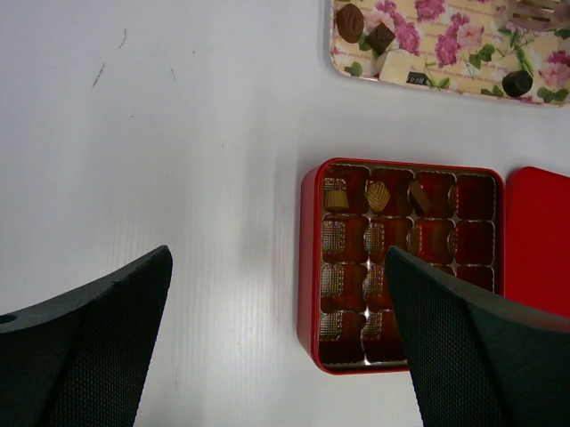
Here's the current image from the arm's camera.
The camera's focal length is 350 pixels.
Prompt: With pixel columns counted from the left edge, is the red lid's column minus the centre column positive or negative?
Response: positive

Prompt: Would the flowered tray at x=458, y=46 appear on the left or right if this photo were shown unmirrored?
Response: right

